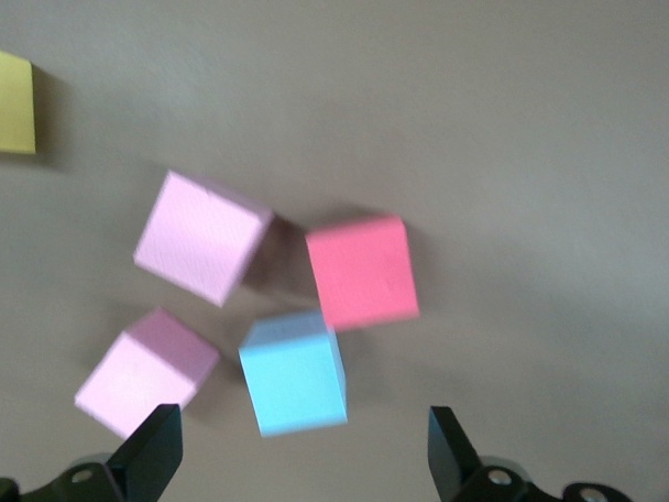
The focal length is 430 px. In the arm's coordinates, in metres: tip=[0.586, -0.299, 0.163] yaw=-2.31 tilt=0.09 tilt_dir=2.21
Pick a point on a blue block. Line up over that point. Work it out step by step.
Blue block: pixel (289, 352)
Where the gripper would land: (318, 334)
Gap right in the picture ≈ -0.018 m
Gap up in the picture ≈ -0.010 m
Picture right, in the arm's axes = (cos(yaw), sin(yaw)) = (cos(-2.31), sin(-2.31)) = (-0.674, -0.739)
Picture up, in the arm's axes = (-sin(yaw), cos(yaw)) = (0.739, -0.674)
Move = gap right * picture right + gap up * picture up = -0.018 * (-0.674, -0.739) + (-0.010) * (0.739, -0.674) = (0.005, 0.020) m
New position = tip + move = (0.586, -0.299) + (0.005, 0.020) = (0.591, -0.279) m
Length of the move = sqrt(0.005^2 + 0.020^2) = 0.021 m
Lined up before the move (within 0.02 m)? 0.021 >= 0.02, so no
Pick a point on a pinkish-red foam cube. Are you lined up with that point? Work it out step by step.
Pinkish-red foam cube: pixel (361, 261)
Where the gripper would land: (318, 334)
Gap right in the picture ≈ 0.028 m
Gap up in the picture ≈ 0.048 m
Picture right, in the arm's axes = (cos(yaw), sin(yaw)) = (cos(-2.31), sin(-2.31)) = (-0.674, -0.739)
Picture up, in the arm's axes = (-sin(yaw), cos(yaw)) = (0.739, -0.674)
Move = gap right * picture right + gap up * picture up = 0.028 * (-0.674, -0.739) + 0.048 * (0.739, -0.674) = (0.017, -0.053) m
New position = tip + move = (0.586, -0.299) + (0.017, -0.053) = (0.603, -0.352) m
Length of the move = sqrt(0.017^2 + (-0.053)^2) = 0.056 m
Lined up (within 0.02 m)? 0.056 >= 0.02, so no
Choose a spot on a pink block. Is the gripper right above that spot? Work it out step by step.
Pink block: pixel (157, 362)
Where the gripper would land: (318, 334)
Gap right in the picture ≈ -0.106 m
Gap up in the picture ≈ -0.018 m
Picture right, in the arm's axes = (cos(yaw), sin(yaw)) = (cos(-2.31), sin(-2.31)) = (-0.674, -0.739)
Picture up, in the arm's axes = (-sin(yaw), cos(yaw)) = (0.739, -0.674)
Move = gap right * picture right + gap up * picture up = -0.106 * (-0.674, -0.739) + (-0.018) * (0.739, -0.674) = (0.058, 0.090) m
New position = tip + move = (0.586, -0.299) + (0.058, 0.090) = (0.644, -0.209) m
Length of the move = sqrt(0.058^2 + 0.090^2) = 0.107 m
Lined up (within 0.02 m)? 0.107 >= 0.02, so no
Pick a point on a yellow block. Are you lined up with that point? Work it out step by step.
Yellow block: pixel (3, 74)
Where the gripper would land: (318, 334)
Gap right in the picture ≈ -0.206 m
Gap up in the picture ≈ 0.171 m
Picture right, in the arm's axes = (cos(yaw), sin(yaw)) = (cos(-2.31), sin(-2.31)) = (-0.674, -0.739)
Picture up, in the arm's axes = (-sin(yaw), cos(yaw)) = (0.739, -0.674)
Move = gap right * picture right + gap up * picture up = -0.206 * (-0.674, -0.739) + 0.171 * (0.739, -0.674) = (0.265, 0.037) m
New position = tip + move = (0.586, -0.299) + (0.265, 0.037) = (0.851, -0.262) m
Length of the move = sqrt(0.265^2 + 0.037^2) = 0.268 m
Lined up (within 0.02 m)? 0.268 >= 0.02, so no
